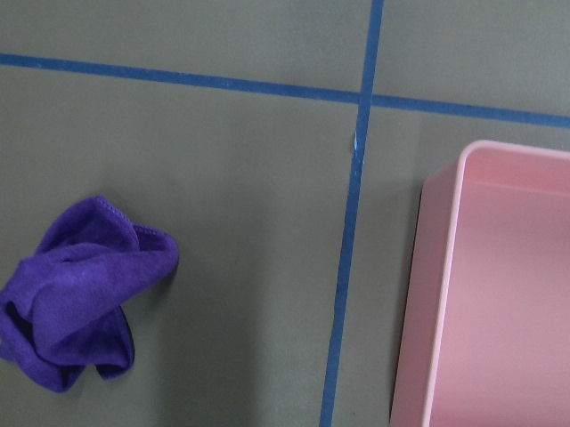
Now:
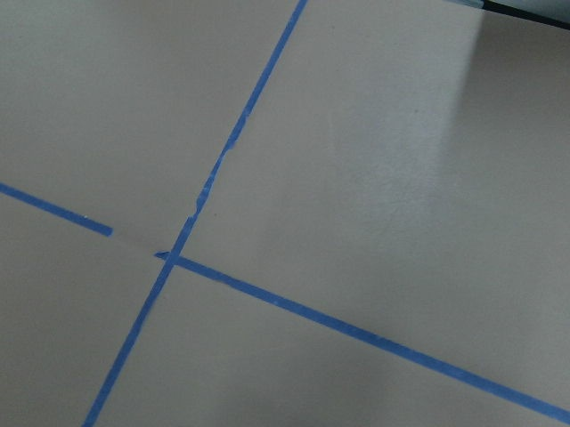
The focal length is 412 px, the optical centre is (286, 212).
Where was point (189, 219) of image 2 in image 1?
out of view
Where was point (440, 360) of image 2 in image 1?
[210, 75]
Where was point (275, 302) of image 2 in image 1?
[40, 66]
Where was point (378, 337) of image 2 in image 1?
[148, 70]
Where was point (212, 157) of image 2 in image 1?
out of view
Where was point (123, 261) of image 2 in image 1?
out of view
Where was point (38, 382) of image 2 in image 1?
out of view
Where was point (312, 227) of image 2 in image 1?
out of view
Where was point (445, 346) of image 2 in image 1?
[213, 61]
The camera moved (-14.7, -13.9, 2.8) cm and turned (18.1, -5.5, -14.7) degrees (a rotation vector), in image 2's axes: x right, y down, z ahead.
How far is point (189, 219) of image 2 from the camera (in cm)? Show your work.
Same point in image 1: out of view, so can't triangulate
Depth by eye ≈ 41.9 cm
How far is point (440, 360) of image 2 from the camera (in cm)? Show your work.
Same point in image 1: (210, 75)
Lens distortion: small
With the camera's turn undone = (210, 75) rotated by (-18.1, 5.5, 14.7) degrees = (272, 201)
Shift in x = 272 - 440 = -168 px
Pixels from centre = 272 - 286 = -14 px
Depth = (focal length · move right - pixels from centre · move ahead) / shift = (412 · (-14.7) - (-14) · 2.8) / (-168) = (-6056.4 - (-39.2)) / (-168) = -6017.2 / (-168) = 35.8 cm
